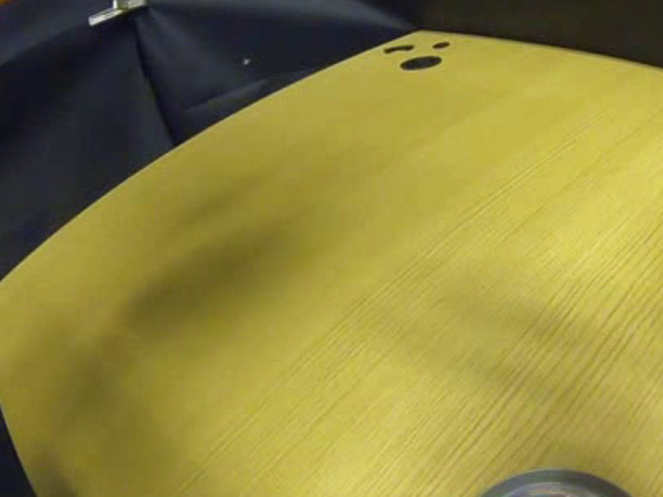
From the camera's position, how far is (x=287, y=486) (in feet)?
0.822

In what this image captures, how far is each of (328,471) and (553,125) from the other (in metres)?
0.393

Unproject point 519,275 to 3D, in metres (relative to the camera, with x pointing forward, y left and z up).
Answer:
(0.317, -0.117, -0.019)

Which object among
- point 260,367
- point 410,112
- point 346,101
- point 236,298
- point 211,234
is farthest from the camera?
point 346,101

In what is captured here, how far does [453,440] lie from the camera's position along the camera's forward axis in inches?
9.43

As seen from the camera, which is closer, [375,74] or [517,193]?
[517,193]

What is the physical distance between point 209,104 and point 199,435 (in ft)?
2.453

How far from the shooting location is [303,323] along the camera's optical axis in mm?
342

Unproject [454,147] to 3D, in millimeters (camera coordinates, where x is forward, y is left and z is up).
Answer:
(467, -106, 105)

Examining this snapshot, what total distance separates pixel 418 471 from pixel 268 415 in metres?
0.099

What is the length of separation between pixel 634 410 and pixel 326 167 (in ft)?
1.212

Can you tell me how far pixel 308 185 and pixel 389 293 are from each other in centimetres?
18.5

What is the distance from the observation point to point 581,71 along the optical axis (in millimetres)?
552

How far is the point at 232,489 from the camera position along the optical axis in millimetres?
260

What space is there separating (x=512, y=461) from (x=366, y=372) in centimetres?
10.4

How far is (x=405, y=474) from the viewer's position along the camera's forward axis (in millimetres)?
233

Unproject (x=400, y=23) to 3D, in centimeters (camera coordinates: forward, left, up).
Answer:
(80.3, -7.4, 41.8)

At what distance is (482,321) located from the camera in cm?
29.6

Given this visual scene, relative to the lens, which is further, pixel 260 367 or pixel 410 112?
pixel 410 112

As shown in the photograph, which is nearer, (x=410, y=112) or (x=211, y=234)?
(x=211, y=234)

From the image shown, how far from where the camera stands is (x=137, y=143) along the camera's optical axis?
2.780 ft

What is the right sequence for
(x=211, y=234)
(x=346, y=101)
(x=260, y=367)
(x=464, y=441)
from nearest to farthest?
(x=464, y=441) → (x=260, y=367) → (x=211, y=234) → (x=346, y=101)

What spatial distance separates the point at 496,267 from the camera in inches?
12.94
